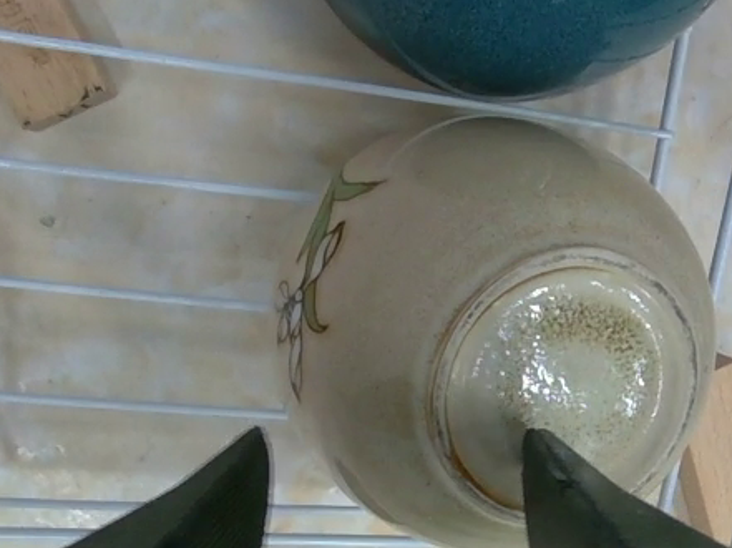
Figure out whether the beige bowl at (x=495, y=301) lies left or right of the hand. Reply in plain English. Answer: I'm going with right.
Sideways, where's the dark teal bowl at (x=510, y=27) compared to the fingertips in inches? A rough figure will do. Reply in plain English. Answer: Best guess: 1 in right.
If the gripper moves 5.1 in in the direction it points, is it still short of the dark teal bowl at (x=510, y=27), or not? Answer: No
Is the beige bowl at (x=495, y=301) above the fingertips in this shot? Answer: Yes.
